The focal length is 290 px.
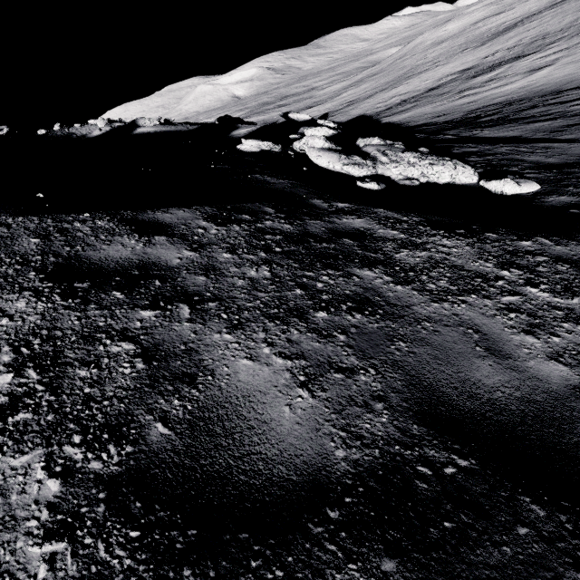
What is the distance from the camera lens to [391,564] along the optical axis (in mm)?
1238

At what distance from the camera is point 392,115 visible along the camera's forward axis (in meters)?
27.4

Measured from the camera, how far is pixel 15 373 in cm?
183

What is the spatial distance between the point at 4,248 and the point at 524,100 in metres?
23.3

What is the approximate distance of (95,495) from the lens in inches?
54.4

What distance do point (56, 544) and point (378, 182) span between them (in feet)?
20.4

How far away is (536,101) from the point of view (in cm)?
1538

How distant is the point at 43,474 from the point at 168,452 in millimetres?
578

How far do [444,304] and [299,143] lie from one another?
236 inches

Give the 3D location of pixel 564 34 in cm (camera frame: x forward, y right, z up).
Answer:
(2436, 2303, 2143)

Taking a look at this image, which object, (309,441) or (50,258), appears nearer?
(309,441)

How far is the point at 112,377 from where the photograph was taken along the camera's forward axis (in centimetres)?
186

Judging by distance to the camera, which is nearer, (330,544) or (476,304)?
(330,544)

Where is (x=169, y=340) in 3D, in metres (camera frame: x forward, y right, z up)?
(2.12, -0.88, -0.37)

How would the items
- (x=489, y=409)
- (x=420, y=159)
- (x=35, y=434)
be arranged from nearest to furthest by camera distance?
(x=35, y=434), (x=489, y=409), (x=420, y=159)

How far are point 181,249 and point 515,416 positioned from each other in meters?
3.15

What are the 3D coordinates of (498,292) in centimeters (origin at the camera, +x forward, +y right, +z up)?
(285, 205, -2)

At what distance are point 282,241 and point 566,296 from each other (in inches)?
114

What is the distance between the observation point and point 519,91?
18547 millimetres

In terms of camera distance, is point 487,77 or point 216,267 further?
point 487,77

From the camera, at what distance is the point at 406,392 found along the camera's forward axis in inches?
75.7

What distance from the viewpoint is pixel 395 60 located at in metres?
60.7

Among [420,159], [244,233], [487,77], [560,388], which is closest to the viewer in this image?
[560,388]
